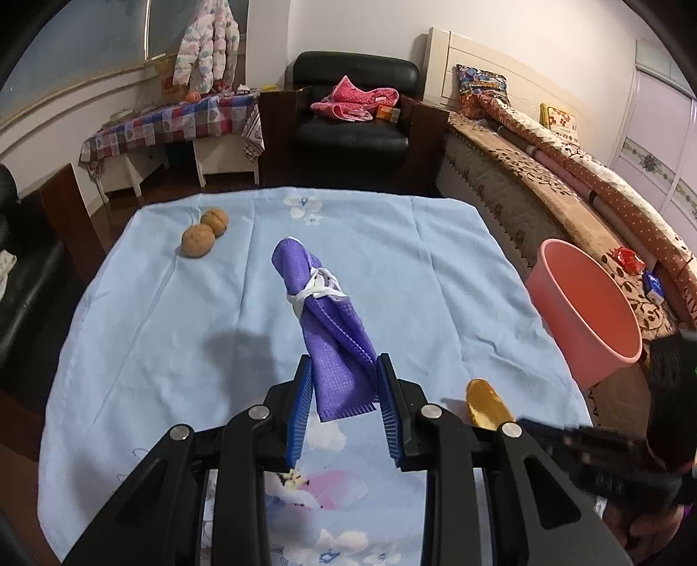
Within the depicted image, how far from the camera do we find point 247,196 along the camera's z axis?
0.331 meters

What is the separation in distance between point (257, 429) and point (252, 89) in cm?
187.0

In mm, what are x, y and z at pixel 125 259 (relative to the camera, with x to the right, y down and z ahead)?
(-266, -43, 240)

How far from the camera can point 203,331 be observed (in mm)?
208

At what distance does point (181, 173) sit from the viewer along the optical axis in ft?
4.933

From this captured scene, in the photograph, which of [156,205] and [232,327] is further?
[156,205]

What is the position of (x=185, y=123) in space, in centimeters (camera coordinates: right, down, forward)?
(-83.9, -90.0, 99.9)

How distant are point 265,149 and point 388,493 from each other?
1.415m

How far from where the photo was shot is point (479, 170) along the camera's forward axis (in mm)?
892

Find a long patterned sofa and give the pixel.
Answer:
(566, 166)

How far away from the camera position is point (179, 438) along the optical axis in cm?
6.0

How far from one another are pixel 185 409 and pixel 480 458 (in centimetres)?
19.1

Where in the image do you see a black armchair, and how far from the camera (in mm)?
(352,138), 1137 mm

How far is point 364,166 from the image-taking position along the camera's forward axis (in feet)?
4.082

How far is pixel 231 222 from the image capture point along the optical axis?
0.307 metres

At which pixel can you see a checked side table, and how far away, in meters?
(174, 126), 0.999 meters

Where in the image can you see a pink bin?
(586, 309)

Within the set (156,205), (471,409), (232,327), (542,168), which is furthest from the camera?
(542,168)

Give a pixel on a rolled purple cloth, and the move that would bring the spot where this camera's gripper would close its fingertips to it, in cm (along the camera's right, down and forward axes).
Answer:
[325, 314], offset (-0.9, -2.6, -0.9)

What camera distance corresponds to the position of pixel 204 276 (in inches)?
9.79

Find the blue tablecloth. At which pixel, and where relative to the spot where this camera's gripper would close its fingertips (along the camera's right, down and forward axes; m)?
(174, 331), offset (-0.153, -0.003, 0.073)

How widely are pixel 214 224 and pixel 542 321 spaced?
1.271ft

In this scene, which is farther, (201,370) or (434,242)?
(434,242)
